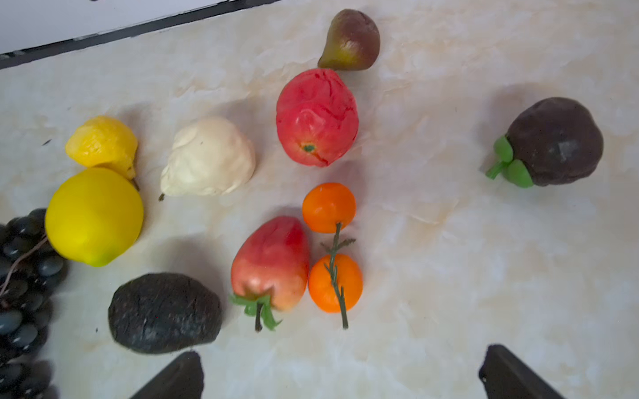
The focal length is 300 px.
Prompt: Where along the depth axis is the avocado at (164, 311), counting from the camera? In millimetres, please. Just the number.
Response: 232

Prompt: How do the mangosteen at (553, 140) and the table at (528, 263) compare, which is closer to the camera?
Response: mangosteen

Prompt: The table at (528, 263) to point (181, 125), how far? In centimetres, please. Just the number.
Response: 36

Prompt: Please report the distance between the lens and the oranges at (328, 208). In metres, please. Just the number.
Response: 0.23

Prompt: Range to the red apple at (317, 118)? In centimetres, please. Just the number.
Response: 23

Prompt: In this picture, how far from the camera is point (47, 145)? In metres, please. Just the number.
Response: 0.38

